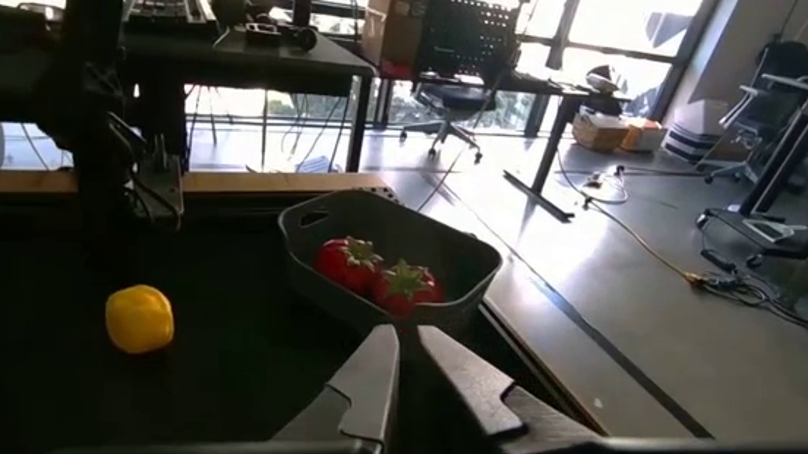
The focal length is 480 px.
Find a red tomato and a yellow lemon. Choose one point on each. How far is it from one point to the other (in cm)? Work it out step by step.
Red tomato: pixel (349, 262), depth ≈ 45.0 cm
Yellow lemon: pixel (141, 321), depth ≈ 37.9 cm
Gap in the image plane ≈ 17.0 cm
Depth gap = 45.0 - 37.9 = 7.1 cm
Distance = √(gap in the image plane² + depth gap²) = √(17.0² + 7.1²) = 18.4 cm
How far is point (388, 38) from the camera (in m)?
2.15
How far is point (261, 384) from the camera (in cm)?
39.1
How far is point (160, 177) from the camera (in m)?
0.63
